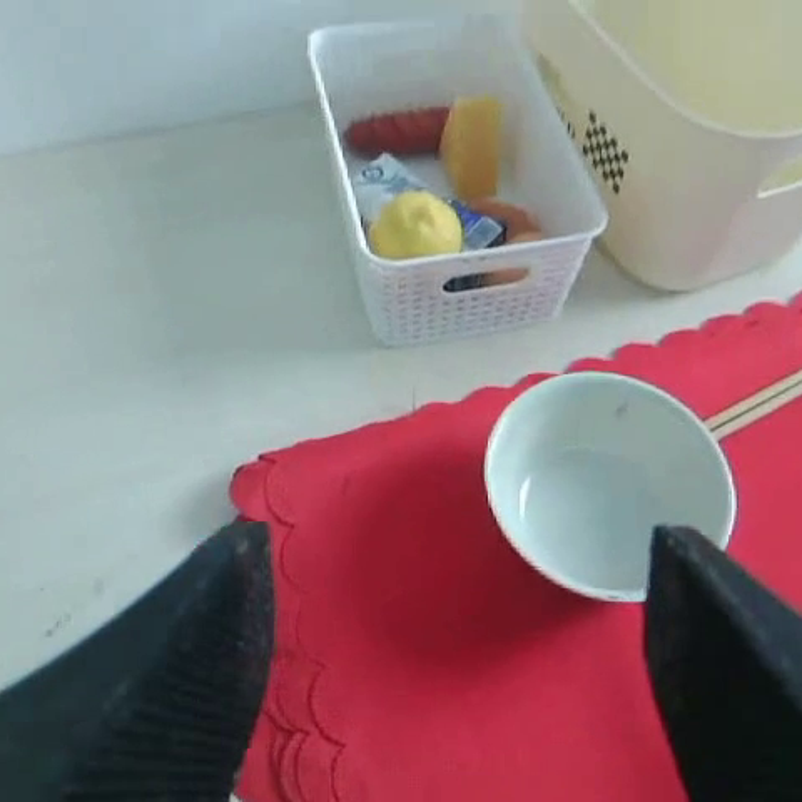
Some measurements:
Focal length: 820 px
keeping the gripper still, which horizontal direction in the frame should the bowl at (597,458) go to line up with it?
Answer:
Left
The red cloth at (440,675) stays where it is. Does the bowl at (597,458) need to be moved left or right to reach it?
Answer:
Left
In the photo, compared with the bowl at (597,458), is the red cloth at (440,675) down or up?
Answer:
Down
